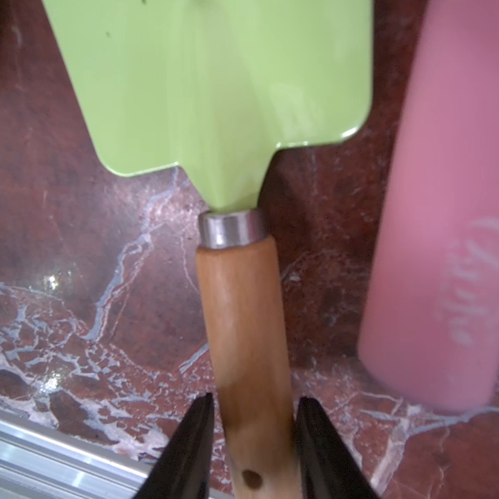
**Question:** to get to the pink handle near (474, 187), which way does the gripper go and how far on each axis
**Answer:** 3.5 cm right / 7.5 cm up / 1.7 cm back.

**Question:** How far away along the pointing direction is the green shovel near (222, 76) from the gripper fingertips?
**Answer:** 1.6 cm.

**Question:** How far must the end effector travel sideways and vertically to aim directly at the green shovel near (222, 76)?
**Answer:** 0.8 cm left / 9.1 cm up.

